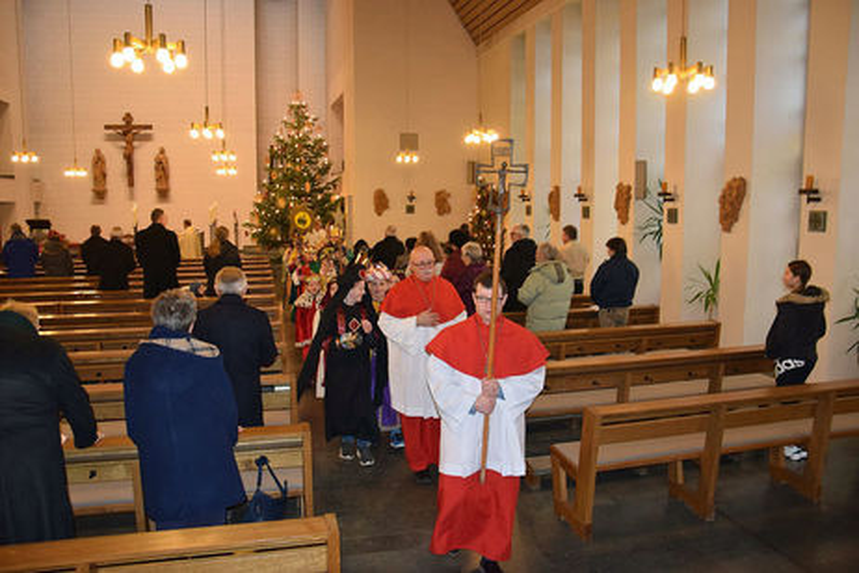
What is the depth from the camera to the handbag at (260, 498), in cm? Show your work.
Edges: (259, 456), (259, 522)
Real span across the view ≈ 30.2 cm
Span in the image = 522 - 456 = 66 px
Focal length ≈ 650 px
Distance from the camera = focal length × real span / span in the image = 650 × 30.2 / 66 = 297.4 cm
